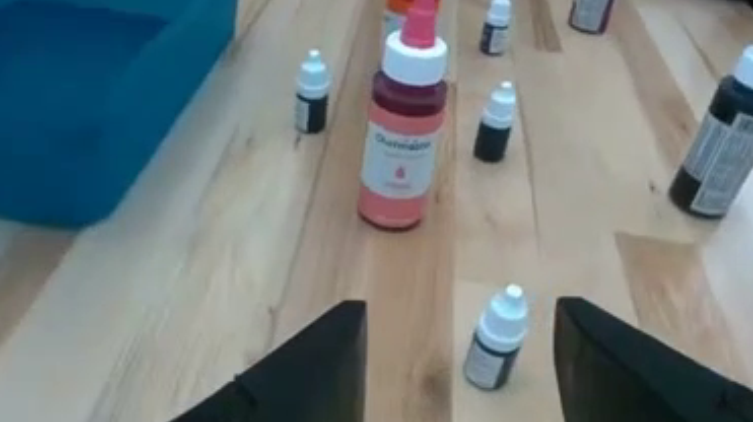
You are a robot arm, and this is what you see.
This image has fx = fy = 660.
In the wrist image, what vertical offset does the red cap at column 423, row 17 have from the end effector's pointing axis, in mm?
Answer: 40 up
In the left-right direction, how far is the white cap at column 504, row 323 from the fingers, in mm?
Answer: 27 right
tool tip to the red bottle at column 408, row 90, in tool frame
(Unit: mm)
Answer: 10 left / 9 up / 195 forward
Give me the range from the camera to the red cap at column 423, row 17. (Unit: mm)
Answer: 282
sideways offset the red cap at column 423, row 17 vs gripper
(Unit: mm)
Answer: 4 left
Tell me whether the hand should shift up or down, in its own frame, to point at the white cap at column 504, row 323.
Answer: down
